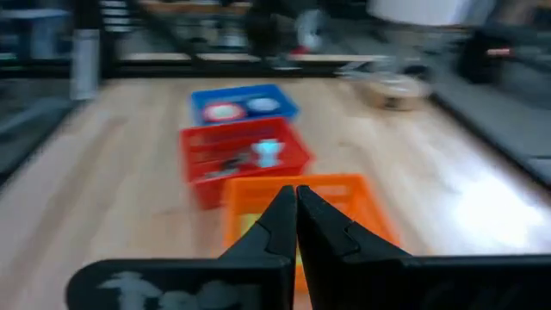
The z-distance from the camera to the spot at <512, 23> is 287 centimeters.
The z-distance from the camera to the orange basket located at <345, 194> is 32 centimeters.
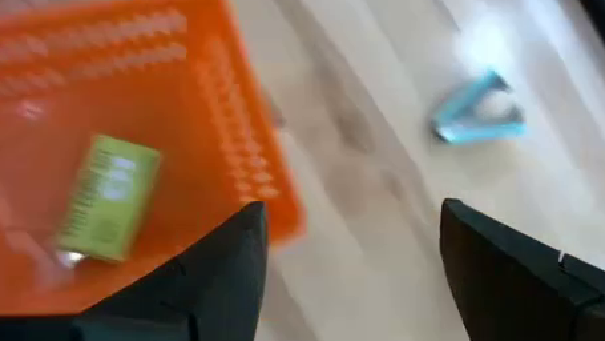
The z-distance from the camera to the spot at <448, 8> is 29 centimeters.
The z-distance from the camera to the yellow-green block located at <105, 201> is 19 centimeters.
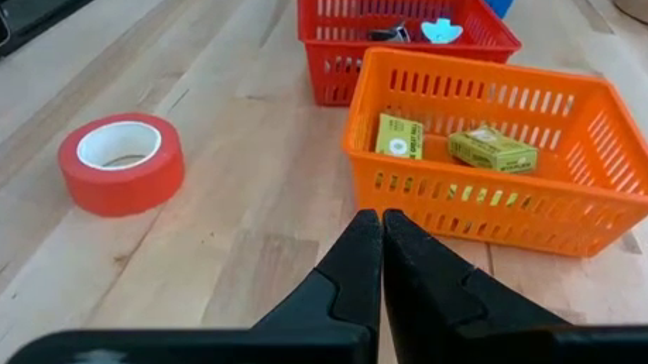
The z-distance from the camera to the spot at <479, 30> is 35 centimeters.
The z-distance from the camera to the spot at <531, 284> is 23 centimeters.
